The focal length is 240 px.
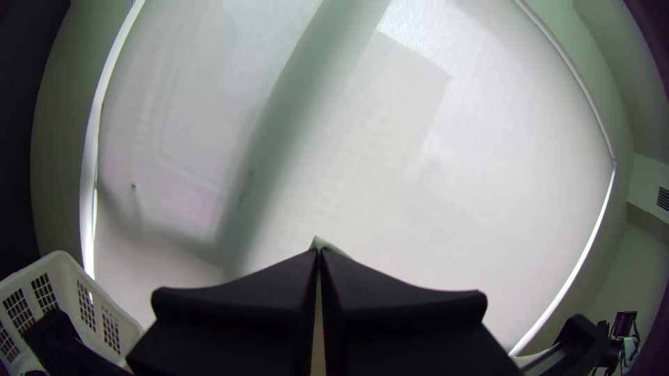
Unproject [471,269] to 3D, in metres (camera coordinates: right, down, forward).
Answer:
(0.422, 0.212, 0.539)

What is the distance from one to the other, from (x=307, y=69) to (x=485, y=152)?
0.43 meters

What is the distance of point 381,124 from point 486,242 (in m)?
0.43

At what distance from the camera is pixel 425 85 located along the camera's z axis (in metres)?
0.42

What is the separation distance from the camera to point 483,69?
398 millimetres

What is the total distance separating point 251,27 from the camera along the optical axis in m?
0.39

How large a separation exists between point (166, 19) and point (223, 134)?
34.7 cm

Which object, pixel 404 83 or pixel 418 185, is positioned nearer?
pixel 404 83

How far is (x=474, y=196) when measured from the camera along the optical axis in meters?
0.48

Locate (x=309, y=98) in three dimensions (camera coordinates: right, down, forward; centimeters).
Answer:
(-1.5, -17.9, 43.3)

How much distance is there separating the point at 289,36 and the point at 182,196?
1.350ft

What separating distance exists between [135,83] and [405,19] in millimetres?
633

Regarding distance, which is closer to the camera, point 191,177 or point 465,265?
point 191,177

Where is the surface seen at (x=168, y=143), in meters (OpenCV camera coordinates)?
(-0.331, -0.109, 0.454)

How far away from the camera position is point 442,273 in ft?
1.77

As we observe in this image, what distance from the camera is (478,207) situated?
1.605ft

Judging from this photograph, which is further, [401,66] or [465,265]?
[465,265]

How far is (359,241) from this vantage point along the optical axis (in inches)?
20.39

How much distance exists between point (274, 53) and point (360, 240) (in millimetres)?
431

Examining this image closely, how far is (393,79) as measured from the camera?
0.42 meters

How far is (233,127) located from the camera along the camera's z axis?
448mm
